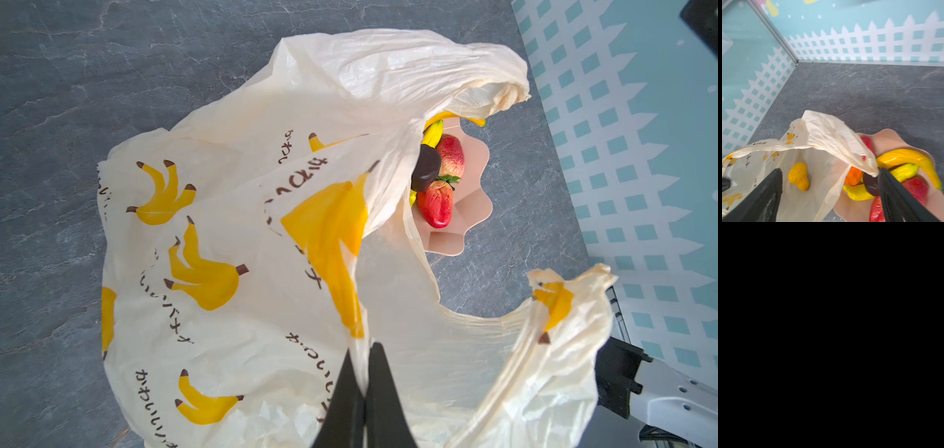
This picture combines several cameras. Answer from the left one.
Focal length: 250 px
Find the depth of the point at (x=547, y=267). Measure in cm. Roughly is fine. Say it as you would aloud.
Fifty-two centimetres.
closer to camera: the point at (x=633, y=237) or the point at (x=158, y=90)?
The point at (x=158, y=90).
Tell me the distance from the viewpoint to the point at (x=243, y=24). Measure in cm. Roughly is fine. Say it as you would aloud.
Thirty-seven centimetres.
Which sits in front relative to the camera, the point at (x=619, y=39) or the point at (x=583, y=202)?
The point at (x=619, y=39).
